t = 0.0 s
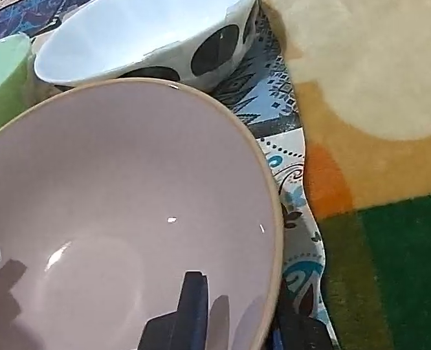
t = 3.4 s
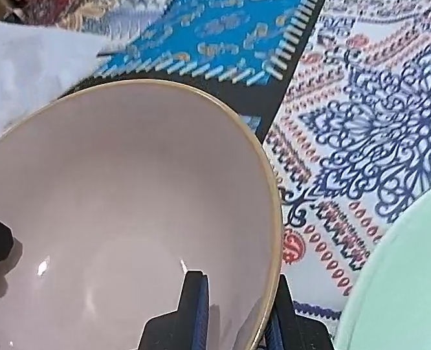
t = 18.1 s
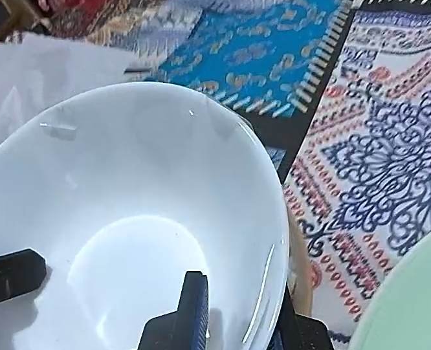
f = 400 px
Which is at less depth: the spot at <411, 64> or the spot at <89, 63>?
The spot at <411, 64>.

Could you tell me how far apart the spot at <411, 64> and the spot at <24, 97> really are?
Roughly 0.584m.

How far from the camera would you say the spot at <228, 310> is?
Roughly 0.121m.

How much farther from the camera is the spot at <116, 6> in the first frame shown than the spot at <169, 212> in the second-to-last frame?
0.107m.

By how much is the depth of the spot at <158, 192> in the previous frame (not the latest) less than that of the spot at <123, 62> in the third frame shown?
0.394m.

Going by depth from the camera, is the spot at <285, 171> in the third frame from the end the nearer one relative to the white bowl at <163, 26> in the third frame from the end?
Yes.

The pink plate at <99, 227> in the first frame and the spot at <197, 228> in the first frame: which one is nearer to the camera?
The spot at <197, 228> in the first frame.

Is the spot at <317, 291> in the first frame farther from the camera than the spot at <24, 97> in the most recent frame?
No.

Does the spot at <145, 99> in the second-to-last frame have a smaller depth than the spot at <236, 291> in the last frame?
No.

